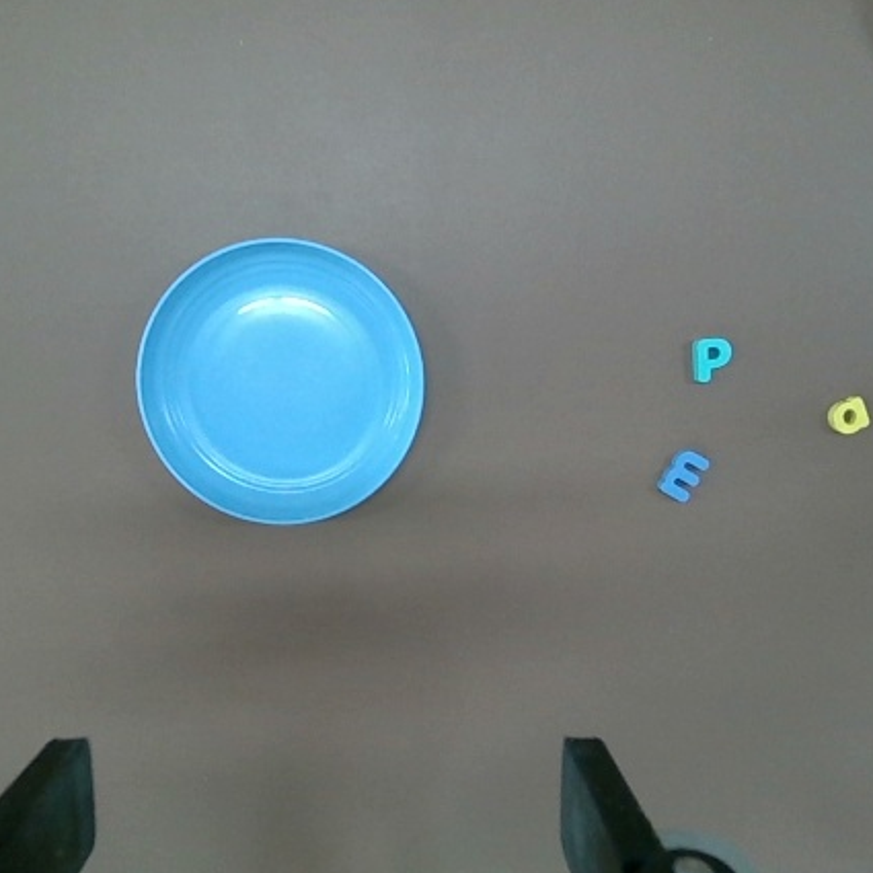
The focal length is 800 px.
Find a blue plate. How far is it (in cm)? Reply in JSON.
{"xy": [280, 364], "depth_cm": 56.6}
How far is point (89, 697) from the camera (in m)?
0.613
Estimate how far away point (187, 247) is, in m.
0.555
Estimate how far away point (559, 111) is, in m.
0.546
